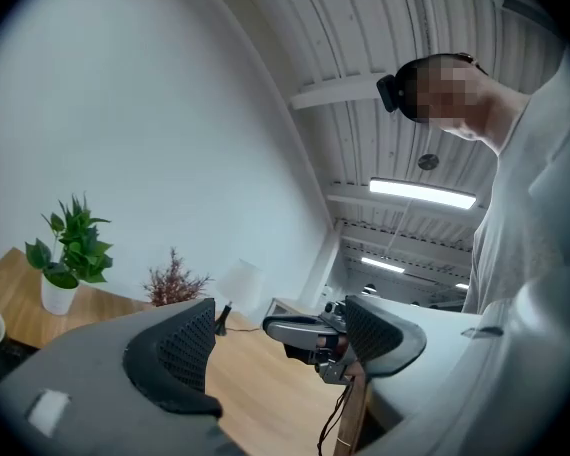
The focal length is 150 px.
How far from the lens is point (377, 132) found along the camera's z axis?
4.488 feet

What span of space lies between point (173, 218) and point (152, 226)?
0.144 meters

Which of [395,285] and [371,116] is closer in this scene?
[371,116]

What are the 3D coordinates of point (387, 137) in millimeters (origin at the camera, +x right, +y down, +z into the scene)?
(1158, -994, 1350)

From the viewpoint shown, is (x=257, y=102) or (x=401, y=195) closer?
(x=257, y=102)

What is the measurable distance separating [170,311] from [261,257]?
5.275 ft

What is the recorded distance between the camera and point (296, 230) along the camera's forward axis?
210.5 cm

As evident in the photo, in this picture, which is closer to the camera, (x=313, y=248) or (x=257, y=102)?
(x=257, y=102)

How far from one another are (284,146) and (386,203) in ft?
5.495

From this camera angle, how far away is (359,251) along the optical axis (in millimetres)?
3820

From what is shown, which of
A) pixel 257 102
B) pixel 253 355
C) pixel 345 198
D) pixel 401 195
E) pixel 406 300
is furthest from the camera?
pixel 406 300

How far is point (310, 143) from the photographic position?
1.746 meters

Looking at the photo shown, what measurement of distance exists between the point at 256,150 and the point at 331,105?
3.323 feet

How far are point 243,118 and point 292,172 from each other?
2.807 ft

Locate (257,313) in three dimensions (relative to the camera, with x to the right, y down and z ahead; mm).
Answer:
(-348, 1116, 1817)

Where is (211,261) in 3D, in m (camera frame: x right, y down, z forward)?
(-0.597, 0.280, 1.150)

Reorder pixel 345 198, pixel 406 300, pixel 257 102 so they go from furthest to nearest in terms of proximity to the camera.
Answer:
pixel 406 300
pixel 345 198
pixel 257 102

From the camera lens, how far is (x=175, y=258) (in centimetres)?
43.2

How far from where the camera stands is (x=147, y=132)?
588mm

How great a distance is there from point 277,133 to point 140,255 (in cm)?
158.0

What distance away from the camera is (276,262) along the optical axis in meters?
1.890

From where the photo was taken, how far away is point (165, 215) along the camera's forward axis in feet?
2.646

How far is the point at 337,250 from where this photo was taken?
3091 mm
